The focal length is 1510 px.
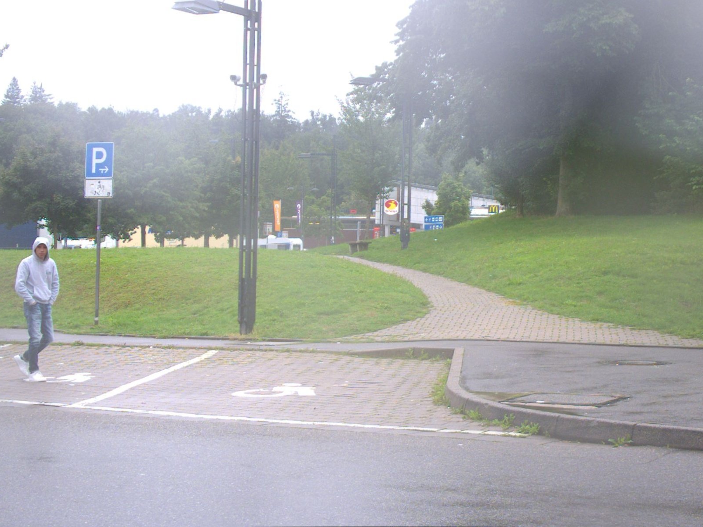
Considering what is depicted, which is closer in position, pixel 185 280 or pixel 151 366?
pixel 151 366

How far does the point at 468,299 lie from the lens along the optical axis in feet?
90.8

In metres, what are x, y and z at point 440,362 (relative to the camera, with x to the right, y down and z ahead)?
(1.11, 1.22, 18.75)

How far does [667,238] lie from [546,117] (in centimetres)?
1664

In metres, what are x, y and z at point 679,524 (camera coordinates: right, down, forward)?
(1.76, 1.39, 8.06)

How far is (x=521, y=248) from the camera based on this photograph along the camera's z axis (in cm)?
3756

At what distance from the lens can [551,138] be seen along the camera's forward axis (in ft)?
150

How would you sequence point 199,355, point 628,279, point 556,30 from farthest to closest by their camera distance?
point 556,30, point 628,279, point 199,355

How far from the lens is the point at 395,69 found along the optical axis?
4558cm

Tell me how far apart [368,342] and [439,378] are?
4.66 m

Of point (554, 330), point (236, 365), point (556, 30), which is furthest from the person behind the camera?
point (556, 30)

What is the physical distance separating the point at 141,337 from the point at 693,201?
23.7 meters

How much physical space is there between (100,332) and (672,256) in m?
12.0

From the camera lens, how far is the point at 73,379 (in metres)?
17.4

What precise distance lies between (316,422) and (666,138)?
31192 mm

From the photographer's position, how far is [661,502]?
886 centimetres

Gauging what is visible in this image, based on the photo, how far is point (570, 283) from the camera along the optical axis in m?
28.6

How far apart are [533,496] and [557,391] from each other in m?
4.97

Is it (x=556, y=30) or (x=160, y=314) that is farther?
(x=556, y=30)

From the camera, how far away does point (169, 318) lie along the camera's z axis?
25911 millimetres

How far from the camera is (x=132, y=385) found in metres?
16.9

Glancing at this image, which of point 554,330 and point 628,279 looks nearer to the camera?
point 554,330

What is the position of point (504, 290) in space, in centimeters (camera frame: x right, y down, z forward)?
(310, 53, 3045)
